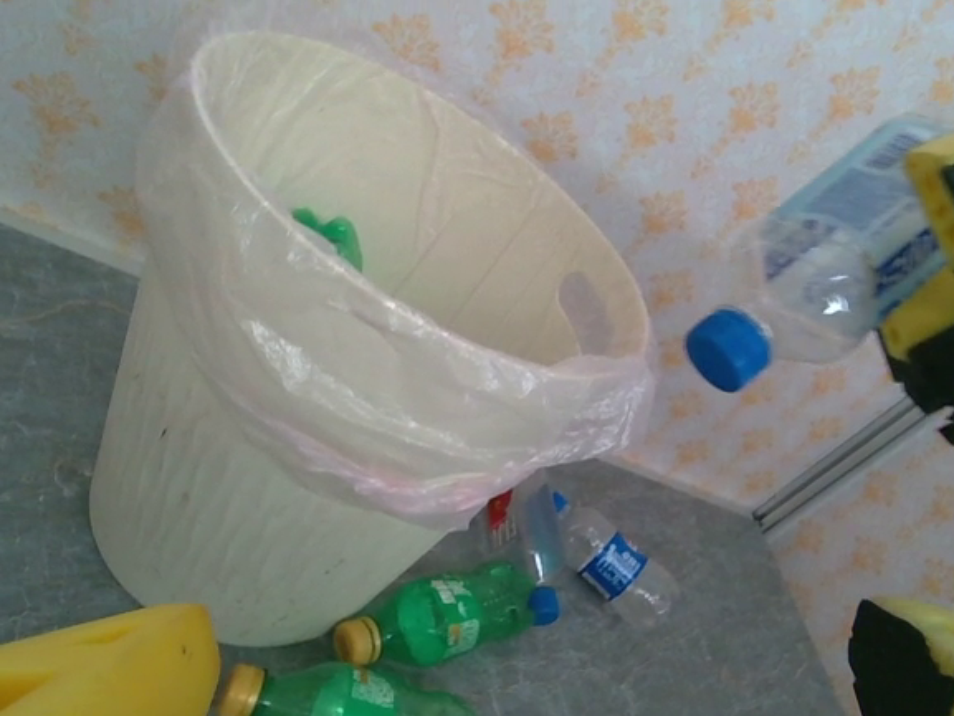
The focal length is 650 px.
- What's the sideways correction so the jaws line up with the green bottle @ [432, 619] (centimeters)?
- 6.8 cm to the left
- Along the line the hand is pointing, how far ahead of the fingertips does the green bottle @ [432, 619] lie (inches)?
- approximately 10.7 in
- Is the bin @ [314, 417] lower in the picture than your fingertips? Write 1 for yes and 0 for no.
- 0
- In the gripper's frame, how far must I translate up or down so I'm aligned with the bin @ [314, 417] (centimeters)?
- 5.0 cm down
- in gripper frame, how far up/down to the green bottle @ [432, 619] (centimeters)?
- 26.9 cm down
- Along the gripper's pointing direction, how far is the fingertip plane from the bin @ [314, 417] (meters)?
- approximately 0.160 m
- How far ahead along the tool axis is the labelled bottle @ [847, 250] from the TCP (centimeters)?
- approximately 18.2 cm
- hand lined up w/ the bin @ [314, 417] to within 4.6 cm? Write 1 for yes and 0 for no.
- 0
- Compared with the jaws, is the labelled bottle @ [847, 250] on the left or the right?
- right
